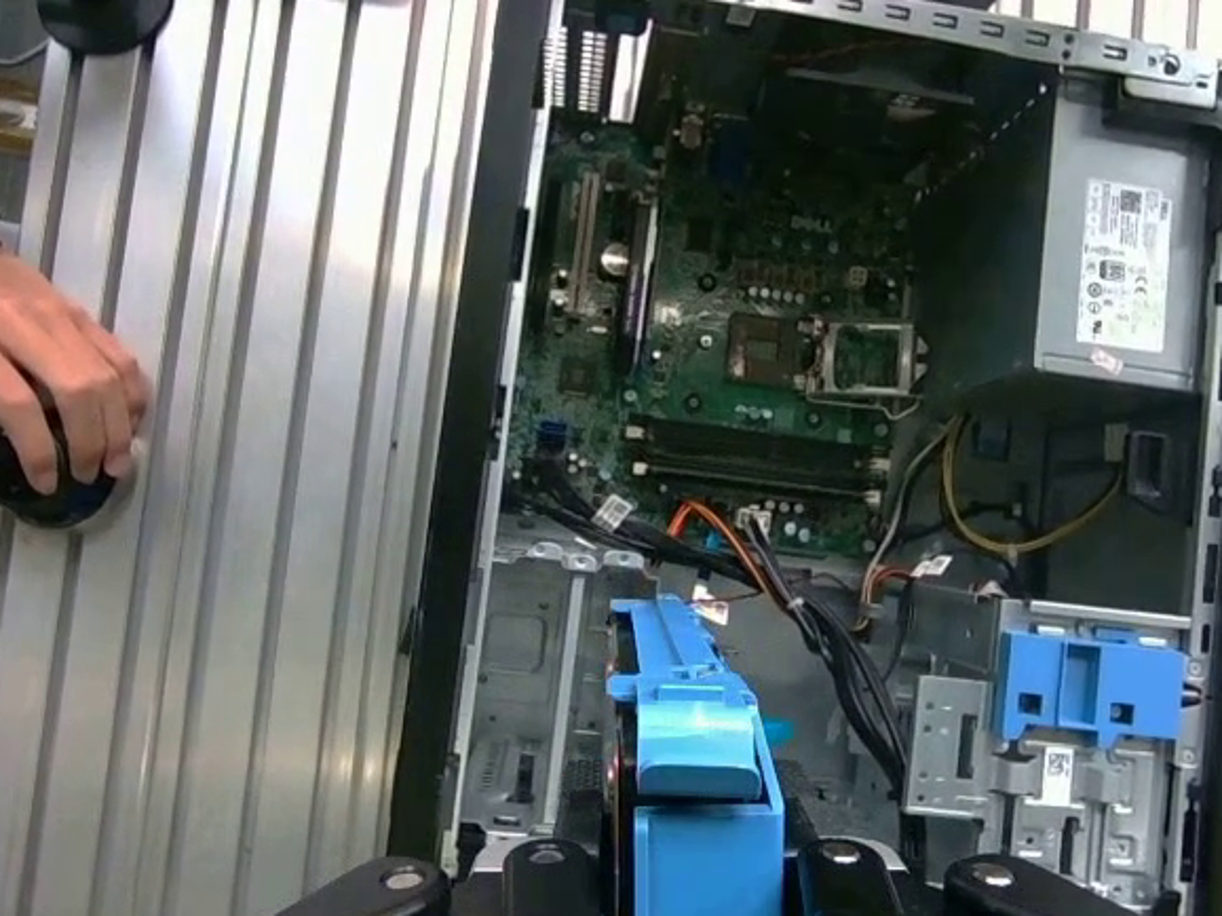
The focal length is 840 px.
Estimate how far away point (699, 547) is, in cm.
45.5
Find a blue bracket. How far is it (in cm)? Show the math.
Position in the image: (1104, 684)
Edge pixels: (1086, 734), (1094, 633)
Span in the image = sqrt((1094 - 1086)^2 + (734 - 633)^2) = 101 px
Actual span: about 4.3 cm
Depth = focal length * actual span / span in the image = 840 * 4.3 / 101 = 35.8 cm
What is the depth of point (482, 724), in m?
0.499
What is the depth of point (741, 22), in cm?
37.5
